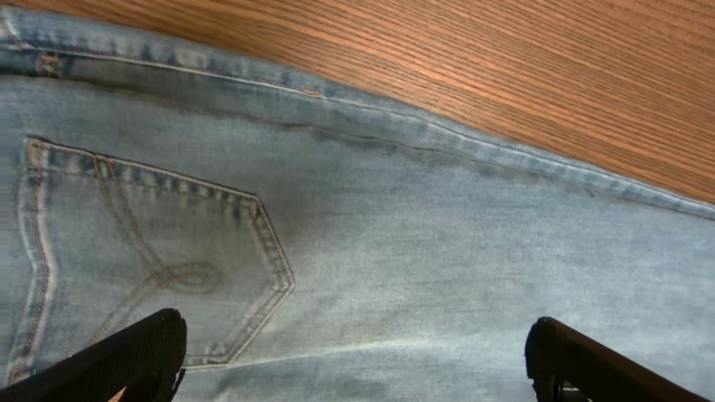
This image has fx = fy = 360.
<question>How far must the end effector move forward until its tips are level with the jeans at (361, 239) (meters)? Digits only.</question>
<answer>0.148</answer>
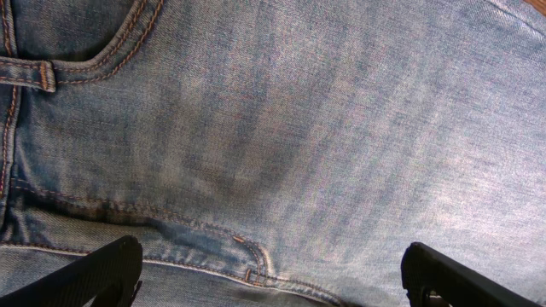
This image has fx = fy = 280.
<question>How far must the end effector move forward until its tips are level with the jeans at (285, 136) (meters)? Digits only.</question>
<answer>0.080</answer>
